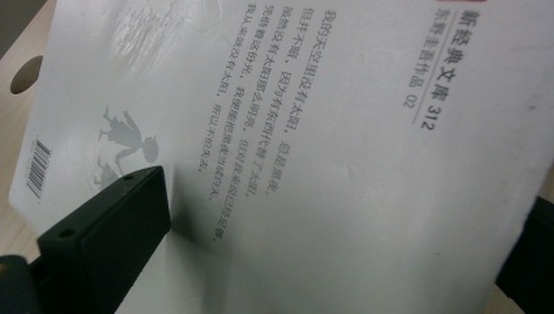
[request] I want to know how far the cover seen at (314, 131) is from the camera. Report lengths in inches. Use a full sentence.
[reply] The distance from the camera to the cover seen at (314, 131) is 3 inches.
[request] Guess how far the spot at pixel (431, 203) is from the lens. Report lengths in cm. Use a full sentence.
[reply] The spot at pixel (431, 203) has a depth from the camera of 6 centimetres.
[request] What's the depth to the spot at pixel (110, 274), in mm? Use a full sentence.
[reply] The z-distance from the camera to the spot at pixel (110, 274) is 66 millimetres.
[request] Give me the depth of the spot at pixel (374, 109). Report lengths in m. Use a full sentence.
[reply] The camera sees the spot at pixel (374, 109) at a depth of 0.07 metres.
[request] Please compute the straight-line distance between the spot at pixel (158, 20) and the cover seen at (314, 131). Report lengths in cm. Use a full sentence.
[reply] The segment joining the spot at pixel (158, 20) and the cover seen at (314, 131) has a length of 8 centimetres.
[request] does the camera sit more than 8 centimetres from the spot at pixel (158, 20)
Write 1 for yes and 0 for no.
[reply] 1
